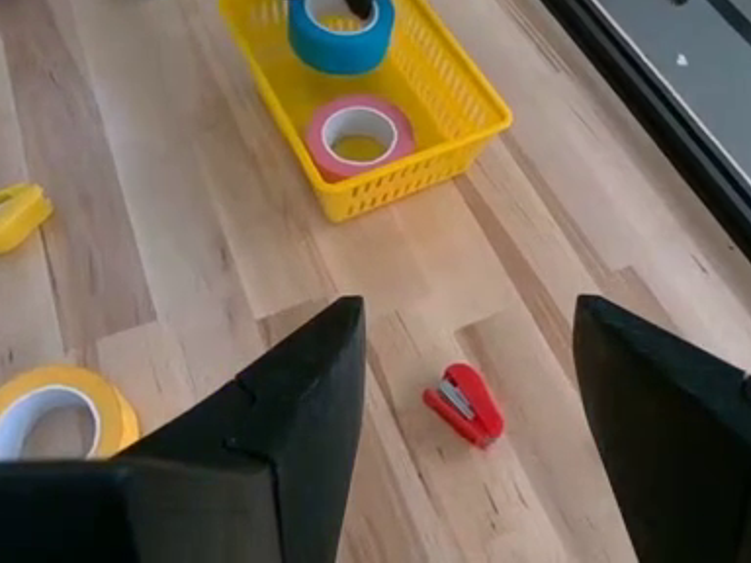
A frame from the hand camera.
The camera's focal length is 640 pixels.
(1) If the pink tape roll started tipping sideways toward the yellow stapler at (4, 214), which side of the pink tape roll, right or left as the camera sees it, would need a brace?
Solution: Left.
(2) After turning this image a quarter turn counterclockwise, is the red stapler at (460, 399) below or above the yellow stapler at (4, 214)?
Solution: Above.
